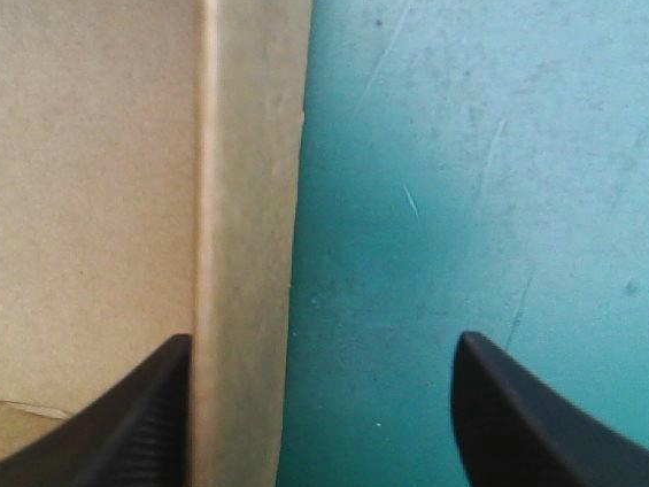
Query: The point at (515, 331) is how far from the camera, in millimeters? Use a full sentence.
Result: Measured from the camera, the point at (515, 331) is 193 millimetres away.
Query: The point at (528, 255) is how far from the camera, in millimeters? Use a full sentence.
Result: Measured from the camera, the point at (528, 255) is 186 millimetres away.
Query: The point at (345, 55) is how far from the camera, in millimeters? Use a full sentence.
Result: Measured from the camera, the point at (345, 55) is 174 millimetres away.
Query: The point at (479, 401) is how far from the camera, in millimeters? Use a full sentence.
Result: Measured from the camera, the point at (479, 401) is 105 millimetres away.
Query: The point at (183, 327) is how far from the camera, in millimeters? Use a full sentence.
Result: Measured from the camera, the point at (183, 327) is 200 millimetres away.
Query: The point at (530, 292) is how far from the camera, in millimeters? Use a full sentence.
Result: Measured from the camera, the point at (530, 292) is 189 millimetres away.
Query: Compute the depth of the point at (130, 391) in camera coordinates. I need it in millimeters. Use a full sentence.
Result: In this image, the depth of the point at (130, 391) is roughly 94 millimetres.
